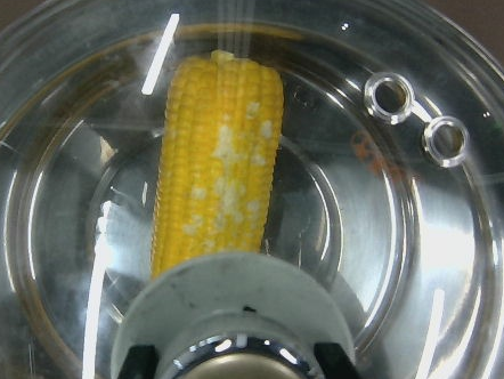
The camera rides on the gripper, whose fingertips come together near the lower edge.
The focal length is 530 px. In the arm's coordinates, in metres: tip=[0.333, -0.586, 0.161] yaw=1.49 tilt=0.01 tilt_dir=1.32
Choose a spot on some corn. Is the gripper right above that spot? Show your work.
Corn: pixel (226, 98)
Going straight down, the gripper lands at: (232, 372)
Offset right in the image ~ 0.004 m
Offset up in the image ~ 0.085 m
Image right, in the arm's axes = (cos(yaw), sin(yaw)) = (cos(1.49), sin(1.49)) = (0.081, 0.997)
Image up, in the arm's axes = (-sin(yaw), cos(yaw)) = (-0.997, 0.081)
Move = offset right * image right + offset up * image up = 0.004 * (0.081, 0.997) + 0.085 * (-0.997, 0.081) = (-0.084, 0.011) m
Goal = tip + move = (0.333, -0.586) + (-0.084, 0.011) = (0.249, -0.575) m
Distance to move = sqrt((-0.084)**2 + 0.011**2) = 0.085 m
Lined up (within 0.02 m)? 0.085 >= 0.02, so no
